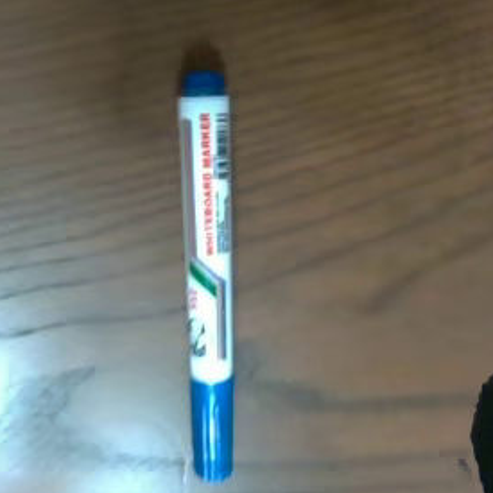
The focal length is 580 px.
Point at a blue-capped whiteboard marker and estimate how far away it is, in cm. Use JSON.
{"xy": [203, 104], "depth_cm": 17.8}
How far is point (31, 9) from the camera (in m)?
0.18
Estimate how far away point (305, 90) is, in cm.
19.5
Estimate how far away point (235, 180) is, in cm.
19.9
